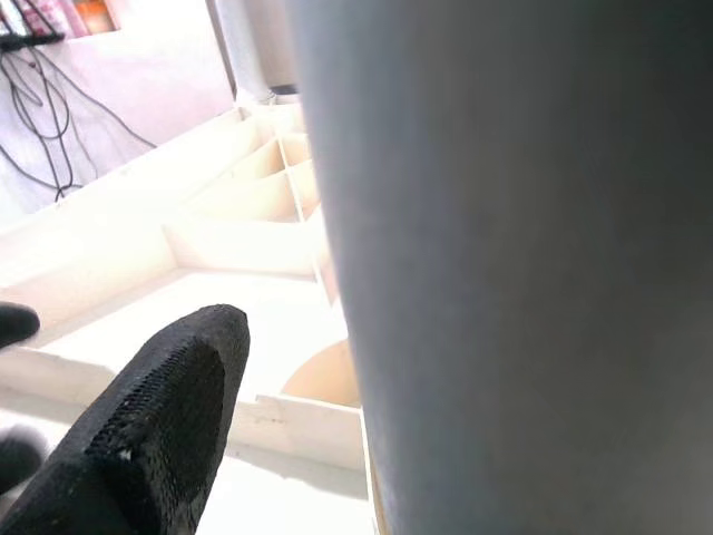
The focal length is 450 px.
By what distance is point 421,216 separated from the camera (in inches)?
2.47

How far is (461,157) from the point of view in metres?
0.08

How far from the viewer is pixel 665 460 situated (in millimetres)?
56

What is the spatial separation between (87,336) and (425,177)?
0.26 m

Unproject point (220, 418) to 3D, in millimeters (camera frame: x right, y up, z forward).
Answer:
(-24, -27, 79)

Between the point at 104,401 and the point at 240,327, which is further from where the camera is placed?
the point at 240,327

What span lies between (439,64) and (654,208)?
4.2cm

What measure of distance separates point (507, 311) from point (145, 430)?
5.2 centimetres

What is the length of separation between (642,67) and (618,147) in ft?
0.04

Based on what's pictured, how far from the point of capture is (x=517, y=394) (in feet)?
0.20

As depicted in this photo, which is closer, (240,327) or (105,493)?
(105,493)

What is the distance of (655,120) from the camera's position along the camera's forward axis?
0.07 metres

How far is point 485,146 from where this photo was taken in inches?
3.05

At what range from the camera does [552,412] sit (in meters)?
0.06

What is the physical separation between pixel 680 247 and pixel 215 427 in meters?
0.08

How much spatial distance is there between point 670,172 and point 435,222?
0.04 meters

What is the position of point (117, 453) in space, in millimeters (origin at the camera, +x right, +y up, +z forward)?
(-32, -25, 59)

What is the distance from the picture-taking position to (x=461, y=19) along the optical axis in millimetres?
76

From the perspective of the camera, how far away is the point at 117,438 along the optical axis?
0.06 meters

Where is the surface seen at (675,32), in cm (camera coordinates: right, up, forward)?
(4.3, 3.1, 6.1)
